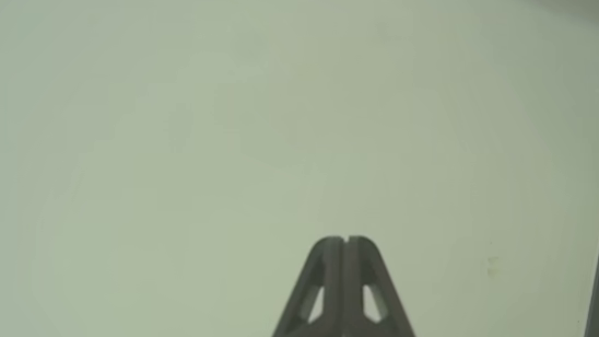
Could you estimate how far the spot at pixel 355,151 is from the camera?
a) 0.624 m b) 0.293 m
a) 0.624 m
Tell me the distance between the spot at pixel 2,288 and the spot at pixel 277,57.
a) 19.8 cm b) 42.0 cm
b) 42.0 cm
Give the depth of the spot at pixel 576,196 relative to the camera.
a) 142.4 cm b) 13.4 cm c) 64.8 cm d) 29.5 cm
c) 64.8 cm
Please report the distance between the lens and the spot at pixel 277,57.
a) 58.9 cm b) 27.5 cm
a) 58.9 cm
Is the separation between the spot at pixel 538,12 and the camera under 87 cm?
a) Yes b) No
a) Yes
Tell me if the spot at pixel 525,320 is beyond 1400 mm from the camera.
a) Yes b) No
b) No
